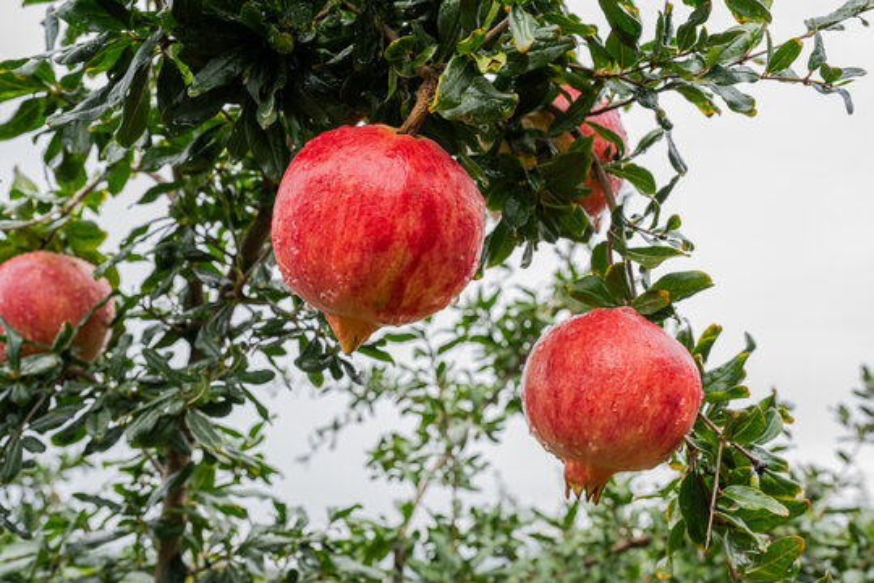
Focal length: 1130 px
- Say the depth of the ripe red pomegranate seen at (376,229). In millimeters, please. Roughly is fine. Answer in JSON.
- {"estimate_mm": 468}
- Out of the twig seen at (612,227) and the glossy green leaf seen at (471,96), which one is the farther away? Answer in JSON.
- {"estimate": "twig"}
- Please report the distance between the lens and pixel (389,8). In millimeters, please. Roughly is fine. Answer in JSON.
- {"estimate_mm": 546}
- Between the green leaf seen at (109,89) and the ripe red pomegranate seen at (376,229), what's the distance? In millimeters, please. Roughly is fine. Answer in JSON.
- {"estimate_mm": 177}
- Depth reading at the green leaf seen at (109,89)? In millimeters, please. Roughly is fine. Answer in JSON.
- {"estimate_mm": 555}
